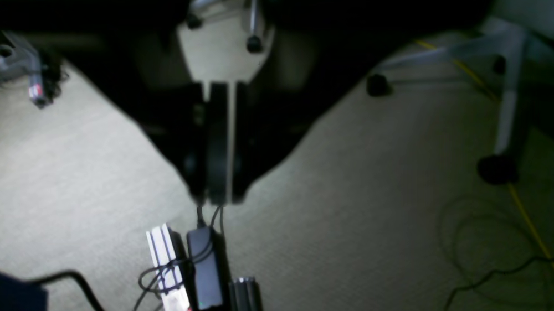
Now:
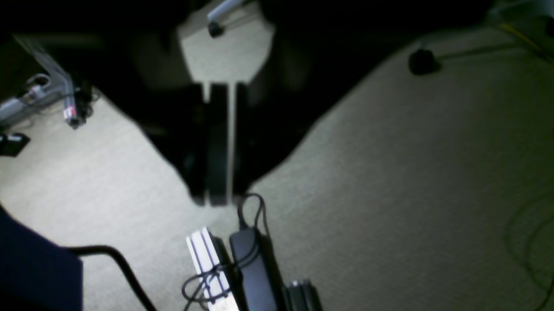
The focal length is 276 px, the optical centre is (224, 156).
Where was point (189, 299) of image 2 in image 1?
[144, 289]
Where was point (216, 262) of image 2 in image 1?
[173, 257]
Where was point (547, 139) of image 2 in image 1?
[472, 169]
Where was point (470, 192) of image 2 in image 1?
[395, 209]
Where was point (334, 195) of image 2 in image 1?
[286, 201]
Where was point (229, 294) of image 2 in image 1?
[181, 287]
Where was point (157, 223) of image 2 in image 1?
[121, 215]
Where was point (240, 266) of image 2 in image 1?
[194, 261]
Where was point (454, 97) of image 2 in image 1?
[396, 122]
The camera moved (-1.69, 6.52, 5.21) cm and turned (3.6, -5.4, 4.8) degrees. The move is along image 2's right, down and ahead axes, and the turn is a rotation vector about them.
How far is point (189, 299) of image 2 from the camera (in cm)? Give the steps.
Same point in image 1: (144, 289)
Lens distortion: too large to triangulate
Depth by eye ~ 72.8 cm
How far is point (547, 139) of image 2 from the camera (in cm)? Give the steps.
Same point in image 1: (472, 169)
Lens distortion: too large to triangulate
Depth by eye ~ 67.1 cm
